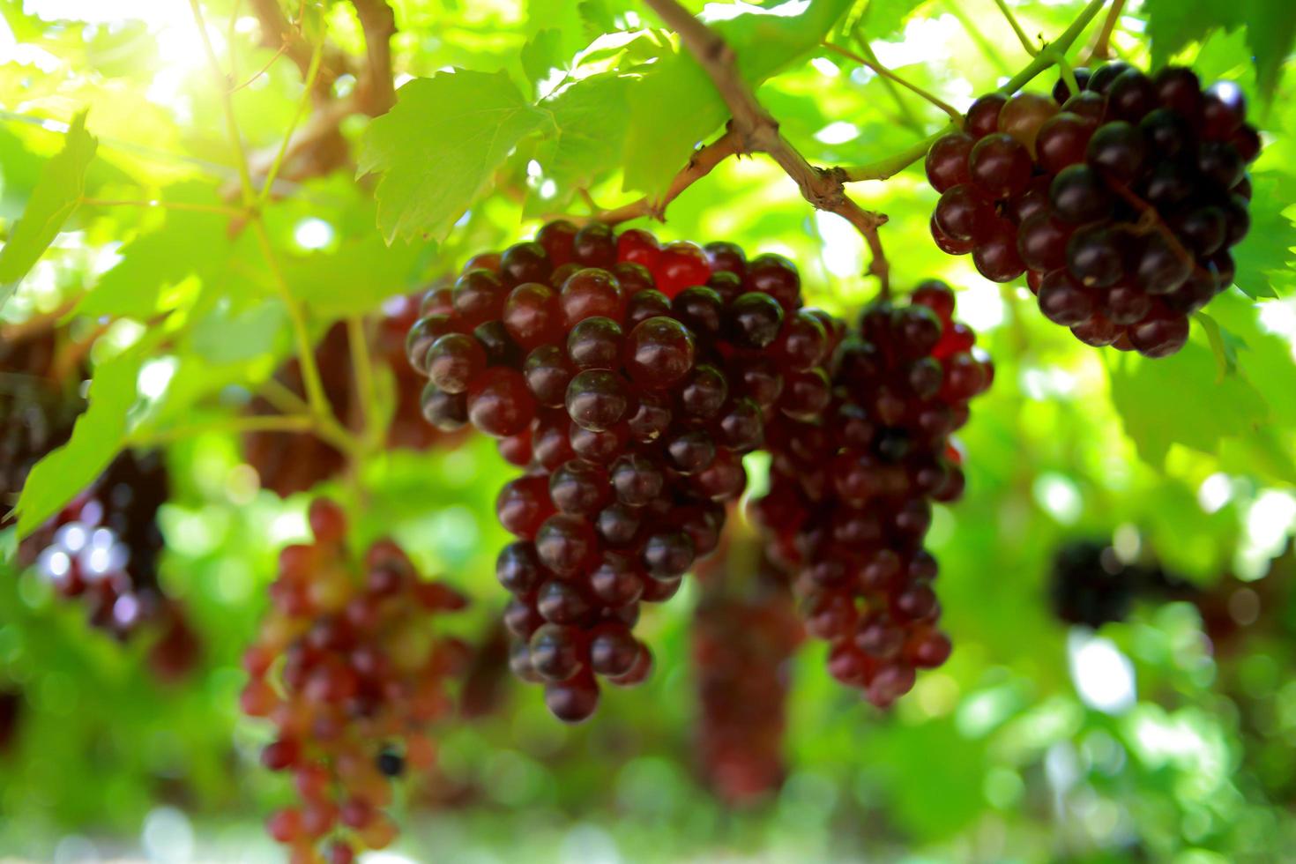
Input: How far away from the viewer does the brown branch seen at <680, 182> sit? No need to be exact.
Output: 39 centimeters
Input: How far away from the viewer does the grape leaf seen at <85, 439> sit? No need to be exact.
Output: 43 centimeters
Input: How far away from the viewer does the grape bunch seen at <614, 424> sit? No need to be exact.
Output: 36 centimeters
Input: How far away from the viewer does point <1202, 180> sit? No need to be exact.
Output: 33 centimeters
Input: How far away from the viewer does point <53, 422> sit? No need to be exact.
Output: 52 centimeters
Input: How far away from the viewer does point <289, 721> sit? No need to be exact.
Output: 52 centimeters
